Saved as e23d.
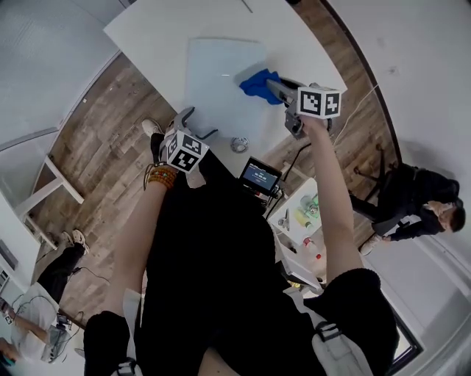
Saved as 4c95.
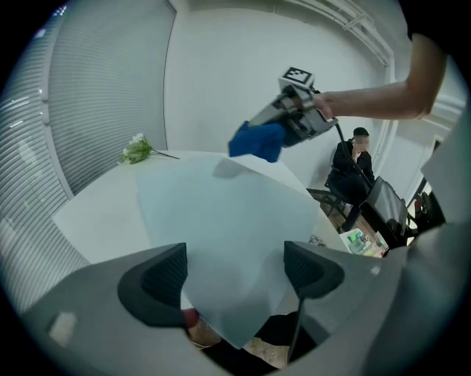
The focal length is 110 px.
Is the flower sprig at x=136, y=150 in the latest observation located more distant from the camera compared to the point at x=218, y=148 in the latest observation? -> no
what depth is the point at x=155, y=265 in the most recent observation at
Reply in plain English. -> The estimated depth of the point at x=155, y=265 in the most recent observation from the camera is 42 mm.
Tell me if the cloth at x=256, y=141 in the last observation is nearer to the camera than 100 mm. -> no
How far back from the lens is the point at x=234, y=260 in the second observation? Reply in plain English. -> From where the picture was taken, the point at x=234, y=260 in the second observation is about 90 mm away.
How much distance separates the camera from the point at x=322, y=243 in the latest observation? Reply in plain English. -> The distance between the lens and the point at x=322, y=243 in the latest observation is 171 mm.
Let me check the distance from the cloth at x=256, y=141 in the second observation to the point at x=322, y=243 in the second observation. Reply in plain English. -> The direct distance between the cloth at x=256, y=141 in the second observation and the point at x=322, y=243 in the second observation works out to 235 mm.
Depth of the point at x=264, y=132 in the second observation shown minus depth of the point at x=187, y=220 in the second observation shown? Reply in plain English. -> The front-to-back separation from the point at x=187, y=220 in the second observation shown back to the point at x=264, y=132 in the second observation shown is 65 mm.
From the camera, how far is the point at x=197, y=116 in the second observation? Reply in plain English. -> The estimated depth of the point at x=197, y=116 in the second observation from the camera is 1071 mm.
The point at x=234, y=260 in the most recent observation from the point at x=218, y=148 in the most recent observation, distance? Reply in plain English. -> The point at x=234, y=260 in the most recent observation and the point at x=218, y=148 in the most recent observation sit about 1352 mm from each other.
